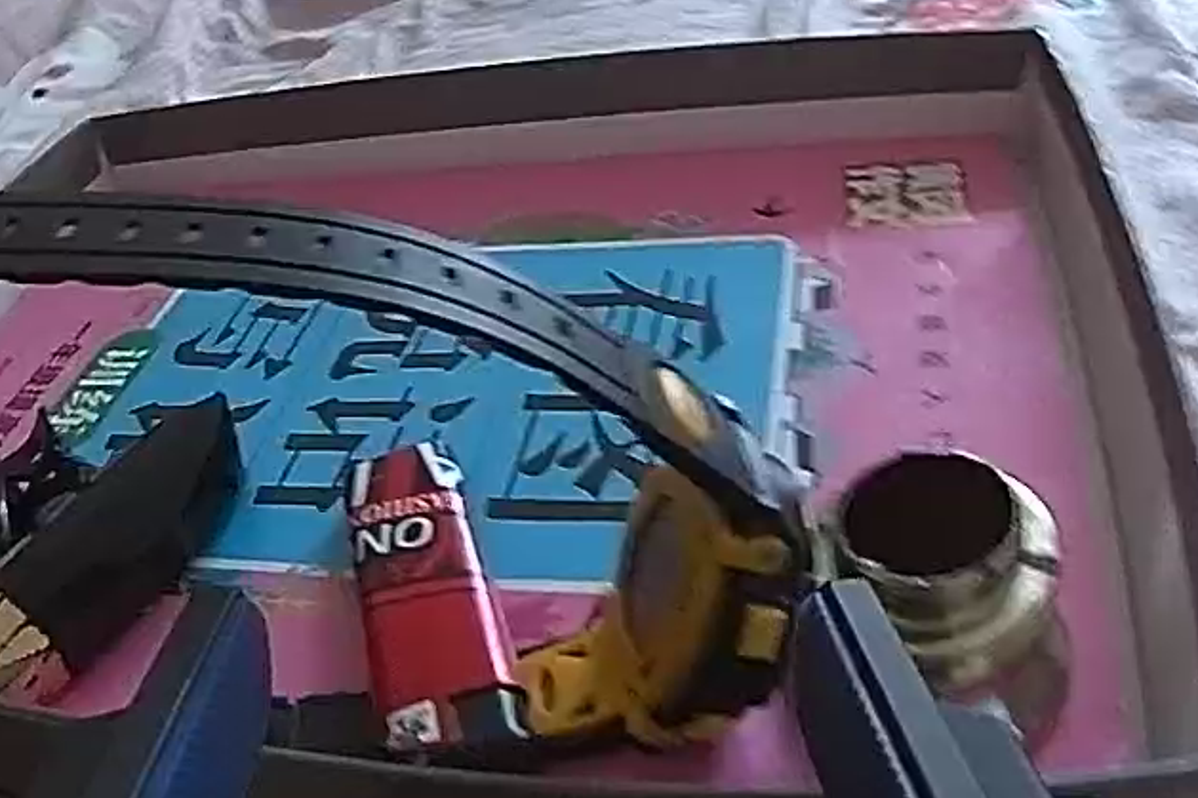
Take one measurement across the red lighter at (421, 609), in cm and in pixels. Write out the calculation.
Physical span ~ 2.1 cm
Opposite edges: (365, 625), (488, 592)
Span in pixels = sqrt((488 - 365)**2 + (625 - 592)**2) = 127 px
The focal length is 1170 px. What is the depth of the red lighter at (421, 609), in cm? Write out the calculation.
Depth = focal length * physical span / span in pixels = 1170 * 2.1 / 127 = 19.3 cm
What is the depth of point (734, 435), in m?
0.15
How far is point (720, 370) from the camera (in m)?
0.24
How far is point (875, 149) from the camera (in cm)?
30.3
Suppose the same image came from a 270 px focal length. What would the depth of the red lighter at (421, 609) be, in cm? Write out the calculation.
Depth = focal length * physical span / span in pixels = 270 * 2.1 / 127 = 4.5 cm
